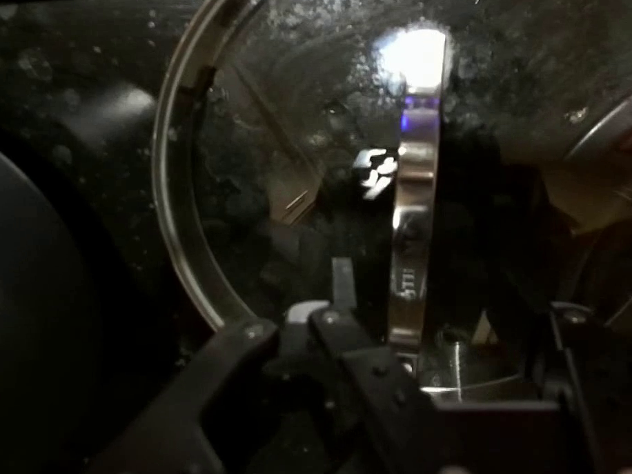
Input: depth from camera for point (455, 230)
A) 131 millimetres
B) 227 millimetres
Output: B
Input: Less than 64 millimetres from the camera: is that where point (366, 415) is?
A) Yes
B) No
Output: B
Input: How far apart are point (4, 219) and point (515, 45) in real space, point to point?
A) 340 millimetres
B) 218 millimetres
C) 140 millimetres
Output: B
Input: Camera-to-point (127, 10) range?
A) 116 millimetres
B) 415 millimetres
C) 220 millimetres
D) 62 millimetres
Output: C
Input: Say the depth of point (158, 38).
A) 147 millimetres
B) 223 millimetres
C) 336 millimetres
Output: B
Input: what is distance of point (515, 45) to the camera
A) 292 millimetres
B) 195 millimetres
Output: B
